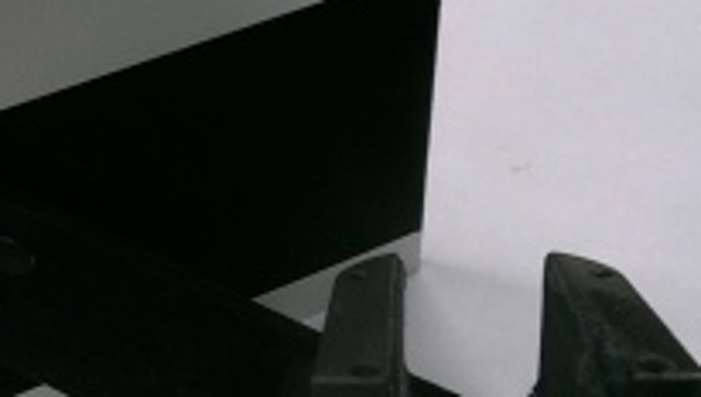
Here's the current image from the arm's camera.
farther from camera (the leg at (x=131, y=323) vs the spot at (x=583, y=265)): The leg at (x=131, y=323).
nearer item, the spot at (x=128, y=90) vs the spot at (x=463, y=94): The spot at (x=128, y=90).
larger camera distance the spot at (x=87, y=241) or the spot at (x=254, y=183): The spot at (x=254, y=183).
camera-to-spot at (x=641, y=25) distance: 31.6 centimetres.
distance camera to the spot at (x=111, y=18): 13.7 centimetres.
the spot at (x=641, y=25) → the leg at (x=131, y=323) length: 25.8 centimetres.
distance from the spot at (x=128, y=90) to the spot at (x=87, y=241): 3.0 centimetres.
